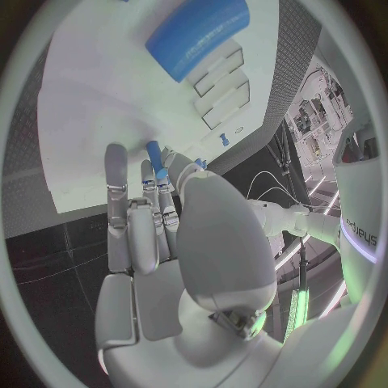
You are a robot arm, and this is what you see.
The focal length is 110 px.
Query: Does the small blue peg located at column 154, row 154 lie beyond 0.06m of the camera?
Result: yes
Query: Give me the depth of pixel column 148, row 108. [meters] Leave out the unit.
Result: 0.094
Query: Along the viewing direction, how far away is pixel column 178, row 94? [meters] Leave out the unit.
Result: 0.097
